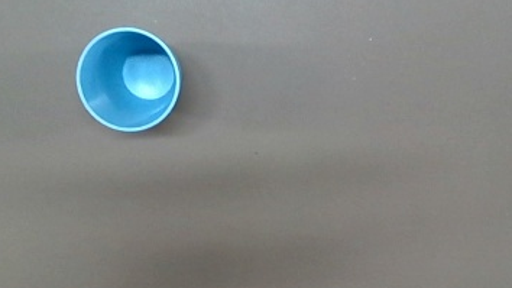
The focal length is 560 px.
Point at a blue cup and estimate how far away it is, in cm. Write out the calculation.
Location: (126, 68)
Edge pixels: (77, 79), (180, 79)
Size in pixels = 180 - 77 = 103 px
Physical size ≈ 9.4 cm
Distance from the camera = focal length × physical size / size in pixels = 560 × 9.4 / 103 = 51.1 cm
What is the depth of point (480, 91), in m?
0.54
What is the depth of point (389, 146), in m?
0.55
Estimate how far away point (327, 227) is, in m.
0.57
